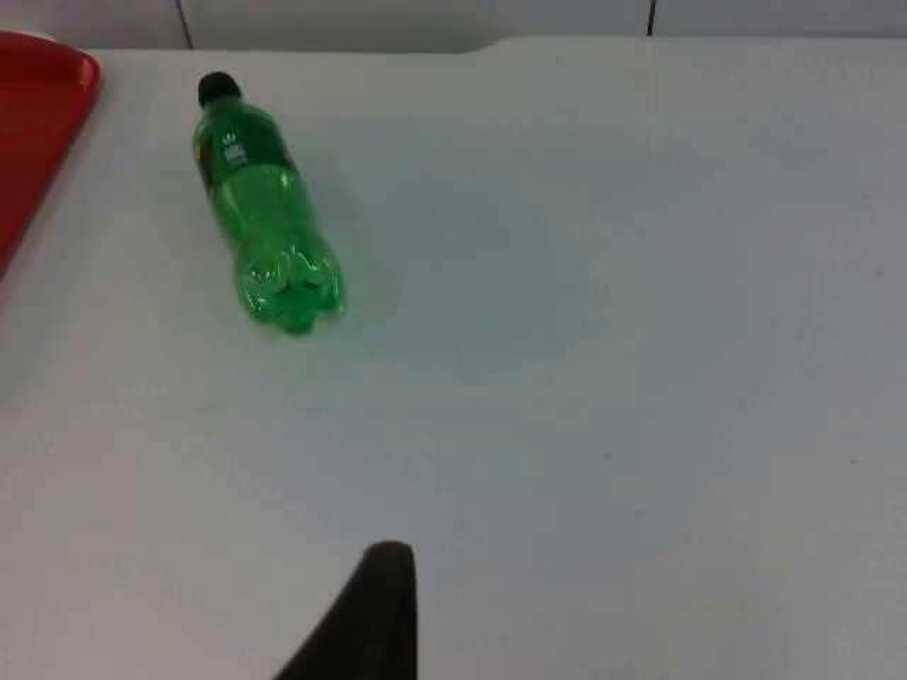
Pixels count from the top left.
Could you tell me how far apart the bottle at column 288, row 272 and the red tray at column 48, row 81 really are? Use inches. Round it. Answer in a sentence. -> The 3D distance between the bottle at column 288, row 272 and the red tray at column 48, row 81 comes to 14 inches.
